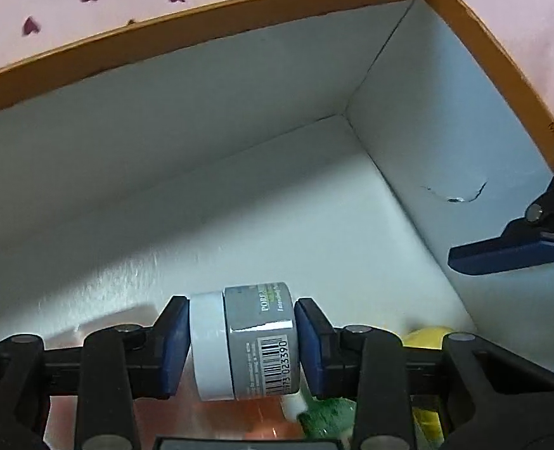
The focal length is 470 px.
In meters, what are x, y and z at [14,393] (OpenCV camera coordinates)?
(-0.046, 0.031, 0.072)

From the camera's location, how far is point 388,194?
0.868 ft

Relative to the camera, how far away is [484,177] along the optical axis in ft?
0.683

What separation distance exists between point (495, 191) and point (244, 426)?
15.5 cm

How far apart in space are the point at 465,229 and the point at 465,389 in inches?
6.58

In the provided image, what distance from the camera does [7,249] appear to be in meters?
0.194

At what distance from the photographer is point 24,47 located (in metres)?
0.210

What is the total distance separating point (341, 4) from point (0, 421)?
17.3 centimetres

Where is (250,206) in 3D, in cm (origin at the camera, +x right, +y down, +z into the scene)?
(-1.4, -0.9, 23.8)

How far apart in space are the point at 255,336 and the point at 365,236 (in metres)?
0.131

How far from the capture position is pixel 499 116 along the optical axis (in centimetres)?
18.6

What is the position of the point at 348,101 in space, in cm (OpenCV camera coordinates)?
(4.2, -7.1, 26.4)

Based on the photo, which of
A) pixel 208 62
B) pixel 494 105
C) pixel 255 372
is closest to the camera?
pixel 255 372

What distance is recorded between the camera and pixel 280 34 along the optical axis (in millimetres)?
166

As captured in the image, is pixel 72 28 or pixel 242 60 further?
pixel 72 28

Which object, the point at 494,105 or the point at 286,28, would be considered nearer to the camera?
the point at 286,28

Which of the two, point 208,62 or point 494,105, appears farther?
point 494,105

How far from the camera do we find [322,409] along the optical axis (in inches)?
7.42

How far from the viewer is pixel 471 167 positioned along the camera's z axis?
0.212m

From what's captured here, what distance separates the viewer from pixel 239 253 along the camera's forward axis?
22.7 cm

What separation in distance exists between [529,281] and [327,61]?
143 millimetres

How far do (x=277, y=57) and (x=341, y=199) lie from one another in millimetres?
97

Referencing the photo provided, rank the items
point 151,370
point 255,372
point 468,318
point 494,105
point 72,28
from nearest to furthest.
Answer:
1. point 151,370
2. point 255,372
3. point 494,105
4. point 72,28
5. point 468,318
